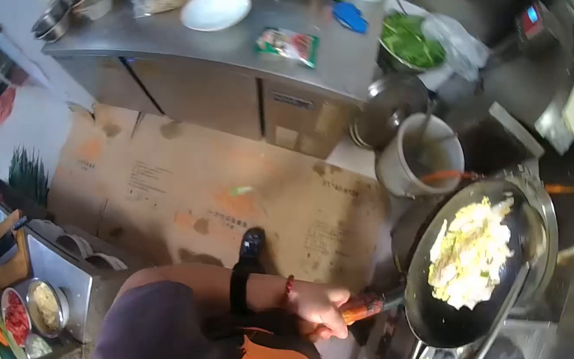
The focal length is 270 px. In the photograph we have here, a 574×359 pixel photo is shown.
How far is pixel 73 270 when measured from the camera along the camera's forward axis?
0.547m

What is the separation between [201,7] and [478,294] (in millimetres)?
1121

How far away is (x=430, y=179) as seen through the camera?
1203 millimetres

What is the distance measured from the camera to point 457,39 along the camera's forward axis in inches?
37.19

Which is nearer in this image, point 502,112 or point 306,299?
point 306,299

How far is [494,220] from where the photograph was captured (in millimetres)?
465

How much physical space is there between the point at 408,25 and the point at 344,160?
858 mm

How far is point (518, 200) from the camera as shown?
0.400 meters

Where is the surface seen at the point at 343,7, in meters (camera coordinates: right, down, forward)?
(0.196, -0.629, 0.826)

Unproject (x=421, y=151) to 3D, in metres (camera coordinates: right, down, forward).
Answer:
(0.662, -0.150, 1.221)

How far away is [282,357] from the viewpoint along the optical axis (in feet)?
0.744

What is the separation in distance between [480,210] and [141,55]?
1166 mm

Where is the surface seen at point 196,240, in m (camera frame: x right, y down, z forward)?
(-0.487, 0.322, 1.369)

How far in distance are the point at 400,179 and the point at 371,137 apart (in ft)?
1.114

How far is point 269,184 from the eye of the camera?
148.7 cm

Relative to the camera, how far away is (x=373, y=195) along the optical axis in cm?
147.5

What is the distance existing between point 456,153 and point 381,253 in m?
0.690

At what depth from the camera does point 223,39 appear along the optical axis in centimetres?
81.4

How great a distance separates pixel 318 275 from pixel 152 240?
93.1 cm

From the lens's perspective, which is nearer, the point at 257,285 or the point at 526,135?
the point at 257,285
